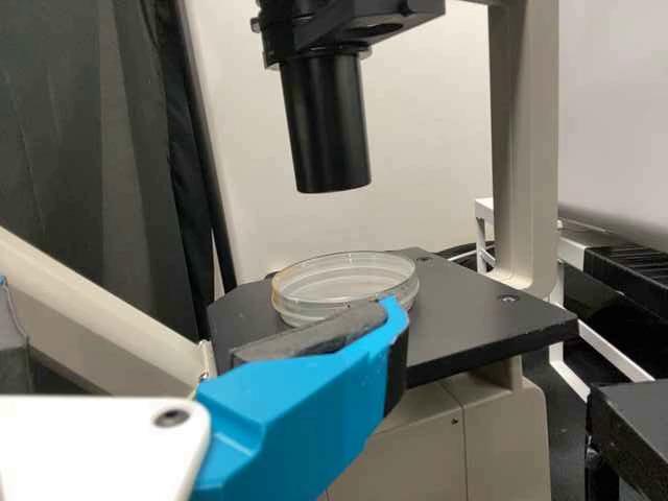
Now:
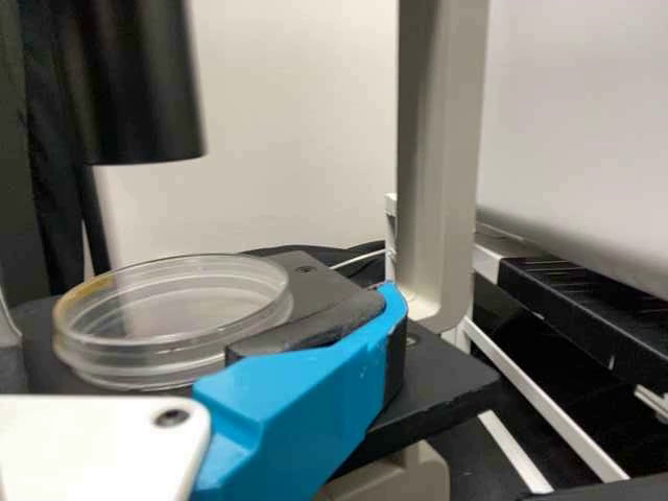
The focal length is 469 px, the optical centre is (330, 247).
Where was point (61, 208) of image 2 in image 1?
[197, 228]
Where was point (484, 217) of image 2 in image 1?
[569, 214]
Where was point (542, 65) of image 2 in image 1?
[610, 88]
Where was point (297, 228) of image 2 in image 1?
[393, 236]
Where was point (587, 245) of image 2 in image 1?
[655, 231]
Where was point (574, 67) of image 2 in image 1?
[636, 90]
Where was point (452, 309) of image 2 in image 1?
[542, 282]
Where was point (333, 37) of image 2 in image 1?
[421, 62]
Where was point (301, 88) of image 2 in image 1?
[393, 110]
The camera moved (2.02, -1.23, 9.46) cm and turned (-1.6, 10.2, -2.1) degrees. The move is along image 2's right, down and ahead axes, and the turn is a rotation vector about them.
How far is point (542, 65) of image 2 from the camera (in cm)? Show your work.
Same point in image 1: (610, 88)
Lens distortion: small
Corrected for the turn = (610, 88) rotated by (1.6, -10.2, 2.1) degrees = (514, 95)
Parallax in y = 95 - 65 = 30 px
Pixels from centre = 95 - 247 = -152 px
Depth = (focal length × move down - pixels from centre × move ahead) / parallax = (469 × (-1.23) - (-152) × 9.46) / 30 = (-576.87 - (-1437.92)) / 30 = 861.05 / 30 = 28.7 cm
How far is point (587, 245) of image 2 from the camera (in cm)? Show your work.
Same point in image 1: (655, 231)
Lens distortion: small
Corrected for the turn = (655, 231) rotated by (1.6, -10.2, 2.1) degrees = (545, 229)
Parallax in x = 545 - 587 = -42 px
Pixels from centre = 545 - 330 = 215 px
Depth = (focal length × move right - pixels from centre × move ahead) / parallax = (469 × 2.02 - 215 × 9.46) / (-42) = (947.38 - 2033.9) / (-42) = -1086.52 / (-42) = 25.9 cm
